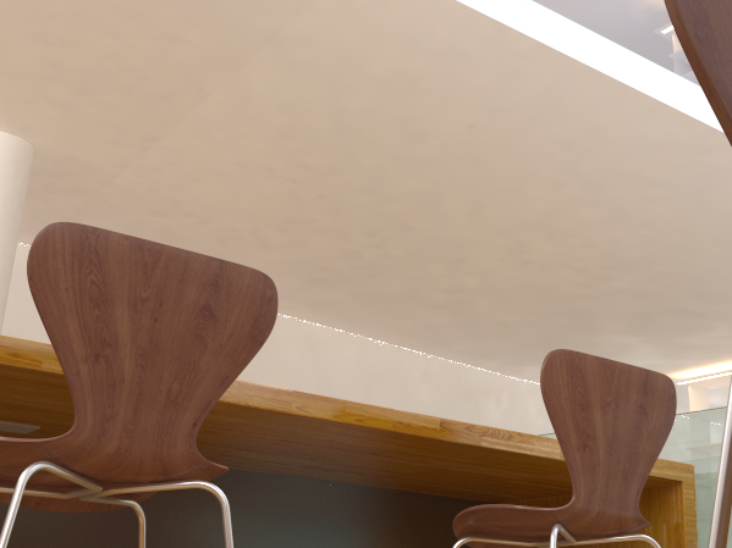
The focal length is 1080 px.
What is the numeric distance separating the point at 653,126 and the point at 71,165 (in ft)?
12.2

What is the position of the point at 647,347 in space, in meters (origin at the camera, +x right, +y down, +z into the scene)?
(2.56, 0.67, 9.72)

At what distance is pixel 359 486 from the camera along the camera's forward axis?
10.1 ft

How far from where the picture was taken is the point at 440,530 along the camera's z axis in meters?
3.19

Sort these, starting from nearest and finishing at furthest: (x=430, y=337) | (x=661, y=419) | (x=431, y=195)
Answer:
(x=661, y=419) → (x=431, y=195) → (x=430, y=337)

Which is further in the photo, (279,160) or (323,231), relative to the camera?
(323,231)

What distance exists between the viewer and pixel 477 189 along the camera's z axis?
7.14m

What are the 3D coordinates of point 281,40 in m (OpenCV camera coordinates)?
(-0.44, -1.22, 5.72)

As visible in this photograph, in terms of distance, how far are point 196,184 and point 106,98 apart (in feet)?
3.80

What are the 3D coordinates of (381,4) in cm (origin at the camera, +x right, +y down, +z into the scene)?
(8, -134, 535)

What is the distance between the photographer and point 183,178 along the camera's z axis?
7298mm

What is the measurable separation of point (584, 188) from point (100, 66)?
304 centimetres

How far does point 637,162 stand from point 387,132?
1.54m

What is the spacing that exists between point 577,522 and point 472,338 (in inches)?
313

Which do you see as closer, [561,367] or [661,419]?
[561,367]

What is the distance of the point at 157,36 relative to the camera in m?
5.71

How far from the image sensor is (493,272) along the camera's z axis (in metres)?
8.47

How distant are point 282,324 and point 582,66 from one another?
15.4 feet

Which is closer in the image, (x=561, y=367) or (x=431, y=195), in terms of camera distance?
(x=561, y=367)

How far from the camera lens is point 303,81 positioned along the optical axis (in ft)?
19.9

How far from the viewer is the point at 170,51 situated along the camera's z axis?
5.86 meters

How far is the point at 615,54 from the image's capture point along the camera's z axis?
18.8 feet

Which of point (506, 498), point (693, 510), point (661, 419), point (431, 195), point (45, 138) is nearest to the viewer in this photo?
point (661, 419)
